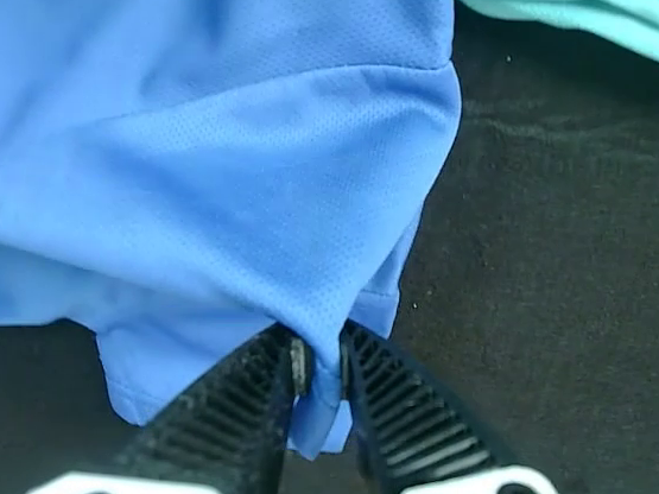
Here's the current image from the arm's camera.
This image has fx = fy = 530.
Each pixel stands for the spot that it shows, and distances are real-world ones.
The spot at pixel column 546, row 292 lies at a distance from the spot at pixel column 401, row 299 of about 60 millimeters.
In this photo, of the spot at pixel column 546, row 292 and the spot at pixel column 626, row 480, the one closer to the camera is the spot at pixel column 546, row 292.
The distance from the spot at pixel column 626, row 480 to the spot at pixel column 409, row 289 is 152 millimeters.
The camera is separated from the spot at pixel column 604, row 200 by 201 millimeters.
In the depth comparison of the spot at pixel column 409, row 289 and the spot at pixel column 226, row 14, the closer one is the spot at pixel column 226, row 14.
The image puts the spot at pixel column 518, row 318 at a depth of 225 millimeters.
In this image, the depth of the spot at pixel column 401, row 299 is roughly 226 millimeters.
